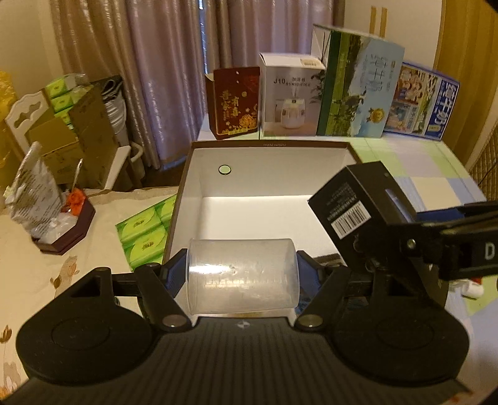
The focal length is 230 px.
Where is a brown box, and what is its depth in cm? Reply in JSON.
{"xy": [232, 90], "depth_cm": 45.3}
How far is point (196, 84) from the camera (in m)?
1.307
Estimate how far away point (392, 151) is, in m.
0.500
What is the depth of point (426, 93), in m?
0.450
